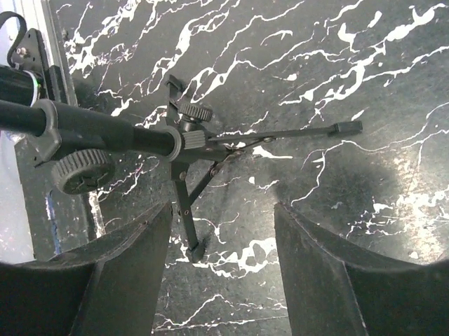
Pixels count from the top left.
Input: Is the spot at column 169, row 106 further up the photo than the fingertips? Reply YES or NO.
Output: YES.
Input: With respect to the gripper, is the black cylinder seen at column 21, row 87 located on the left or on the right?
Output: Looks like left.
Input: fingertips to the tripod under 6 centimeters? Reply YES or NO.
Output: NO.
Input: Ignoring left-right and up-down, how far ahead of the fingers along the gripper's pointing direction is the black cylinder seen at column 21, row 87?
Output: The black cylinder seen at column 21, row 87 is 23.2 centimeters ahead.
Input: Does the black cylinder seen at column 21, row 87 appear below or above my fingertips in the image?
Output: In the image, the black cylinder seen at column 21, row 87 is above the fingertips.
